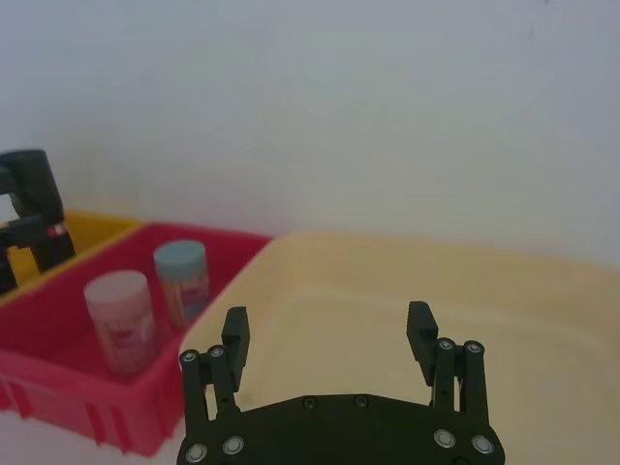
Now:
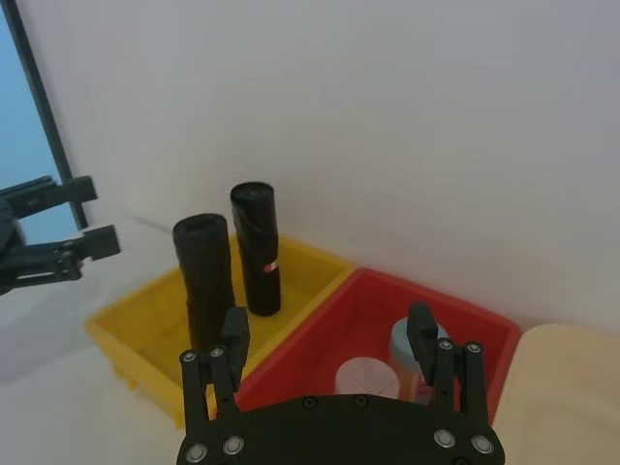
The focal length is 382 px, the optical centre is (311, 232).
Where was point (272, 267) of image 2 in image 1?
[58, 230]
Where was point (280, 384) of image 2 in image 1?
[49, 318]
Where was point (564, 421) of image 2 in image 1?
[319, 310]
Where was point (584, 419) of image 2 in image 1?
[334, 305]
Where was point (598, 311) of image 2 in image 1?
[327, 214]
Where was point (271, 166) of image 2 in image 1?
[56, 141]
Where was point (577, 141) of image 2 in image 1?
[273, 75]
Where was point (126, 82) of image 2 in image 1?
out of view
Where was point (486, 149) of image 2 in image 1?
[219, 93]
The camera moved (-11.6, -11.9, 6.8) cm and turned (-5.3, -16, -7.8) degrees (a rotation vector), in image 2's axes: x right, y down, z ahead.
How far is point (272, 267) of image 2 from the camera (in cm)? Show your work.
Same point in image 1: (58, 230)
Lens distortion: small
With the camera's turn undone = (58, 230) rotated by (5.3, 16, 7.8) degrees = (193, 173)
Parallax in y = 173 - 267 = -94 px
Pixels from centre = 173 - 232 = -59 px
Depth = (focal length × move down - pixels from centre × move ahead) / parallax = (382 × (-11.9) - (-59) × 6.8) / (-94) = (-4545.8 - (-401.2)) / (-94) = -4144.6 / (-94) = 44.1 cm
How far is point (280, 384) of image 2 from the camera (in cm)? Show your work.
Same point in image 1: (49, 318)
Lens distortion: small
With the camera's turn undone = (49, 318) rotated by (5.3, 16, 7.8) degrees = (180, 248)
Parallax in y = 248 - 384 = -136 px
Pixels from centre = 248 - 232 = 16 px
Depth = (focal length × move down - pixels from centre × move ahead) / parallax = (382 × (-11.9) - 16 × 6.8) / (-136) = (-4545.8 - 108.8) / (-136) = -4654.6 / (-136) = 34.2 cm
